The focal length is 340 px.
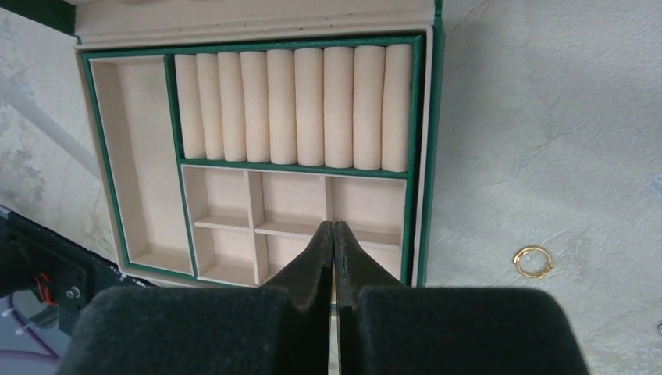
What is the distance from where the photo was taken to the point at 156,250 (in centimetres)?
26.9

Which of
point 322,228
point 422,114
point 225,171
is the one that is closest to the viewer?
point 322,228

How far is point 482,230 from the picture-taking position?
0.744 feet

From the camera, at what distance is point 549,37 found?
0.610 ft

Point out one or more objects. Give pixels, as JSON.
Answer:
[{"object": "gold ring", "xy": [534, 262]}]

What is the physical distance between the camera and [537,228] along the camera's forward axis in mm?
216

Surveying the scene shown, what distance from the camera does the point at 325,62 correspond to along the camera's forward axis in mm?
174

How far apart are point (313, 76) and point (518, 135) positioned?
12.8 centimetres

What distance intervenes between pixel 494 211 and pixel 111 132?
0.877 feet

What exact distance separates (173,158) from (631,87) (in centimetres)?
28.3

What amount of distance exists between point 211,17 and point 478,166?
7.06 inches

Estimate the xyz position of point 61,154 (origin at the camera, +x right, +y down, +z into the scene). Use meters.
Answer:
(-0.277, -0.039, 0.335)

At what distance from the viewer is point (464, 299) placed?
34 millimetres

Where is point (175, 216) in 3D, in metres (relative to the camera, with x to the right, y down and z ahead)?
(-0.122, 0.018, 0.255)

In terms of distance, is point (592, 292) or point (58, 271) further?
point (58, 271)

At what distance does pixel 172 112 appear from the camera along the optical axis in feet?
0.68

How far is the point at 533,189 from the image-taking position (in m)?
0.21

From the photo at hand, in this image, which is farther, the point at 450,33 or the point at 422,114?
the point at 450,33
